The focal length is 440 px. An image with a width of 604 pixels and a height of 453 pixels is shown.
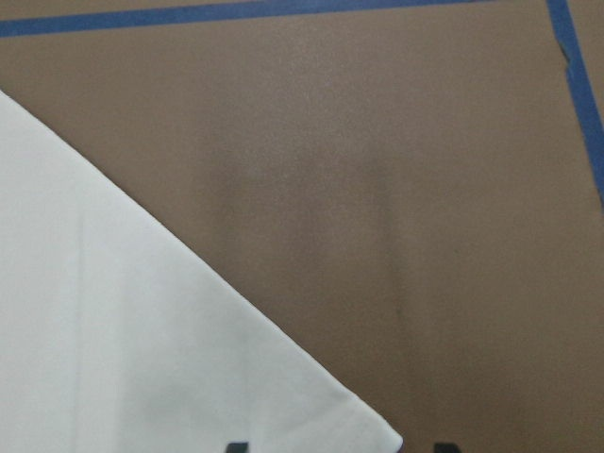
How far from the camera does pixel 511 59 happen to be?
20.0cm

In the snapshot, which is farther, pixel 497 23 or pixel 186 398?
pixel 497 23

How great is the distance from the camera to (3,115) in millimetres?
201

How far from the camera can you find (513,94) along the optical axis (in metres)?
0.195

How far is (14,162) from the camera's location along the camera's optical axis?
194 millimetres

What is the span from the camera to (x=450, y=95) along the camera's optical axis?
196 mm

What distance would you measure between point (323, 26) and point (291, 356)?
0.152m

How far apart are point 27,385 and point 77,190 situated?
0.080m

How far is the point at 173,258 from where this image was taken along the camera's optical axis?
0.588 feet

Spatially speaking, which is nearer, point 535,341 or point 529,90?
point 535,341

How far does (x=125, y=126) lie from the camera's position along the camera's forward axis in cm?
19.8

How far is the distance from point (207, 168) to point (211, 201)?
0.051 feet

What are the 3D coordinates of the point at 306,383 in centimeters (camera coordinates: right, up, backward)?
(0.1, -6.0, -16.4)

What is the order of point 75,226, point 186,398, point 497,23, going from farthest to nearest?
point 497,23
point 75,226
point 186,398

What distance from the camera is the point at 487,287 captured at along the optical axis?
0.172 metres

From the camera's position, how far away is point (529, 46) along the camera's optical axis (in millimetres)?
202

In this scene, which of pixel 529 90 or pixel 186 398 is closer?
pixel 186 398

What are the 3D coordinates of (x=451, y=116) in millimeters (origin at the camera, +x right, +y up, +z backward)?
(66, 48, -194)

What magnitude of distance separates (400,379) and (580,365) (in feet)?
0.222

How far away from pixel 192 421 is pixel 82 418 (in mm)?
42

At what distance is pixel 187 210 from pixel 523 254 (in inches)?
5.48

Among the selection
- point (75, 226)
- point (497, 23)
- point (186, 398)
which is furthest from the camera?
point (497, 23)

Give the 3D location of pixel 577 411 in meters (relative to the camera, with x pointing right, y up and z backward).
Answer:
(0.100, -0.068, -0.158)
